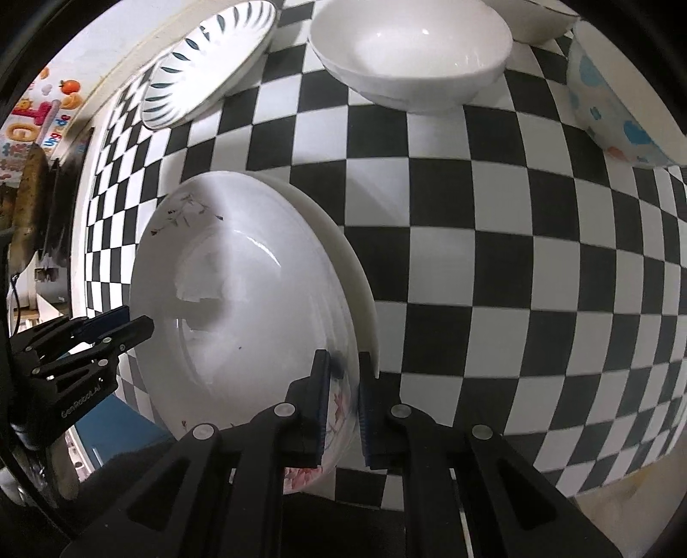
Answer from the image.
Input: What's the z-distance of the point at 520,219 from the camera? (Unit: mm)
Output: Close to 127 millimetres.
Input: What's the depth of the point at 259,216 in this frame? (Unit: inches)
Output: Estimated at 5.2 inches.
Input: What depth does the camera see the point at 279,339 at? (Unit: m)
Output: 0.154 metres, roughly.
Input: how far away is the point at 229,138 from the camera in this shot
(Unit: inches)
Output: 6.8 inches or so.
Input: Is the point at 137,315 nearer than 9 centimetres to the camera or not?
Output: No
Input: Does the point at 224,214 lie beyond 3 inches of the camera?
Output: Yes
